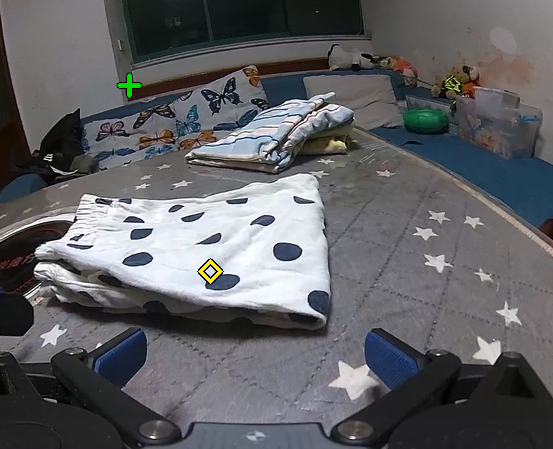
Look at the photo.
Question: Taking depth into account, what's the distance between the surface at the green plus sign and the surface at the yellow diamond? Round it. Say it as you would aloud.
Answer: two hundred sixty-two centimetres

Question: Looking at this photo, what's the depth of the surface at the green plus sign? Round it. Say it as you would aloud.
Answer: two hundred thirty-one centimetres

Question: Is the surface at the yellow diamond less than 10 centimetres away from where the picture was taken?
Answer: no

